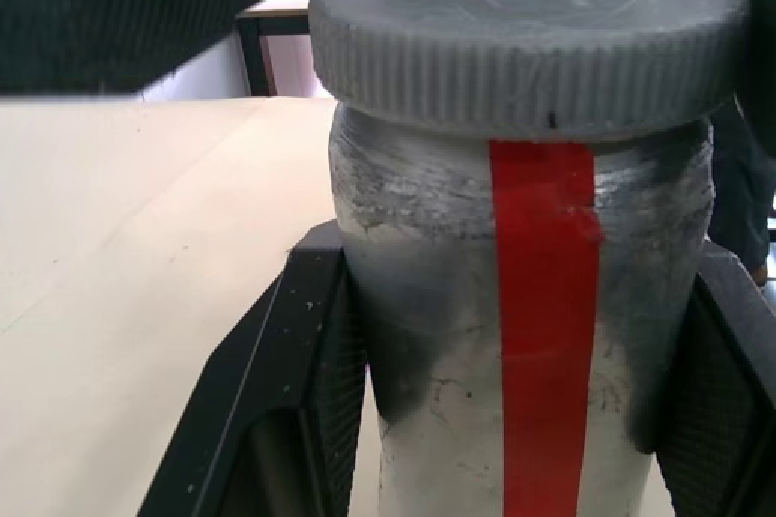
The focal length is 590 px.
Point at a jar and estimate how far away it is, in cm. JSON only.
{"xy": [546, 403], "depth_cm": 6.7}
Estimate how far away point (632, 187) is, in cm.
5.8
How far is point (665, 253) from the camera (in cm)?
6.2
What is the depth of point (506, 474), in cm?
7.1
